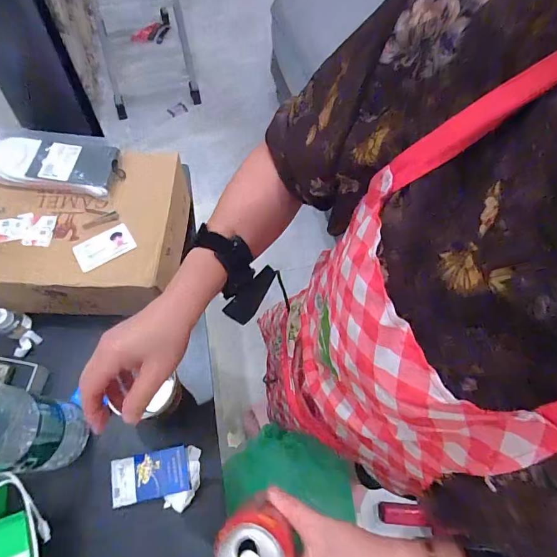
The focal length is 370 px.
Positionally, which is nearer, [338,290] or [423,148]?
[423,148]

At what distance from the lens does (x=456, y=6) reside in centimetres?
17.9

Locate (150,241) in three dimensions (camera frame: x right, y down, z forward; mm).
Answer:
(-188, -55, 519)

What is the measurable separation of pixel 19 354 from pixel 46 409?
0.533 ft

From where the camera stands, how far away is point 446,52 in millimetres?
187

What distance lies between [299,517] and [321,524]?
0.02 meters

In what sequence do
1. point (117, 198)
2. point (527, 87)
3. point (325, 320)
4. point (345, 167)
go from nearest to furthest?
1. point (527, 87)
2. point (345, 167)
3. point (325, 320)
4. point (117, 198)

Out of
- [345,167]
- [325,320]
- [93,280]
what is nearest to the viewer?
[345,167]

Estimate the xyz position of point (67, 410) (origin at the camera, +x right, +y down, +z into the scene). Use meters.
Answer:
(-0.294, 0.182, 0.492)

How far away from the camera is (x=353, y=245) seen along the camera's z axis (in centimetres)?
26.5

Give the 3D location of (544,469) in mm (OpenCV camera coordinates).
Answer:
(137, 99, 211)

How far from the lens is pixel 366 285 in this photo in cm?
23.3

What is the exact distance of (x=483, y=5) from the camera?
171 mm

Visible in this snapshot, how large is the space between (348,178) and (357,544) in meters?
0.31

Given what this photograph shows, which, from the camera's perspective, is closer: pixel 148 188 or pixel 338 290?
pixel 338 290

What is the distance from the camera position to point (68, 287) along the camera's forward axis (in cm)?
47.8

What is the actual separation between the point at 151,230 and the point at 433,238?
415mm

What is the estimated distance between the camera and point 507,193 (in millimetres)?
191

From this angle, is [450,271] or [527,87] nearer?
[527,87]

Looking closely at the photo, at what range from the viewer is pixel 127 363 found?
305mm

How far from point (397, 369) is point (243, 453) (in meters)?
0.55

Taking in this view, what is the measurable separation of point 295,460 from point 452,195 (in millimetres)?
488

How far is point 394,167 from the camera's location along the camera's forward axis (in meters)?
0.23
